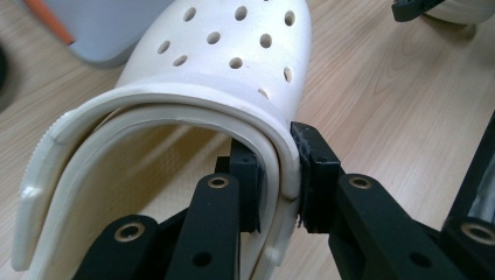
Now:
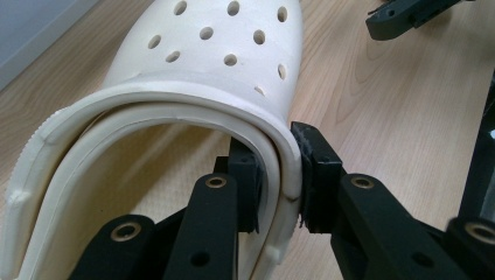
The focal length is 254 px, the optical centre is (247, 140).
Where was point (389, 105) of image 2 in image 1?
[416, 88]
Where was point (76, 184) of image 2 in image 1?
moved
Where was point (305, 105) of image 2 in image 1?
[353, 77]
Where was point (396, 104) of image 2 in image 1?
[422, 89]
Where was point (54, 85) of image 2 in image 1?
hidden
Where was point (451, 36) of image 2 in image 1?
[473, 47]
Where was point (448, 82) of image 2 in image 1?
[467, 80]
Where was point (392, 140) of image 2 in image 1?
[416, 113]
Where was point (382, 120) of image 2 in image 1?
[409, 98]
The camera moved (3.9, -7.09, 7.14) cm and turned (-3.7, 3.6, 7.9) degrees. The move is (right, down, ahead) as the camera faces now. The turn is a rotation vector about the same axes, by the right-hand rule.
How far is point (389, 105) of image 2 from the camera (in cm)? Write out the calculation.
Same point in image 1: (416, 88)
Lens distortion: small
With the camera's turn undone = (416, 88) rotated by (3.7, -3.6, -7.9) degrees = (387, 52)
Shift in y = 52 - 105 = -53 px
Pixels from centre = 52 - 140 = -88 px
Depth = (focal length * move down - pixels from centre * move ahead) / shift = (254 * (-7.09) - (-88) * 7.14) / (-53) = (-1800.86 - (-628.32)) / (-53) = -1172.54 / (-53) = 22.1 cm
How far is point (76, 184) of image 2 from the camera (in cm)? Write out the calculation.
Same point in image 1: it moved, so can't triangulate
Depth ≈ 8.5 cm
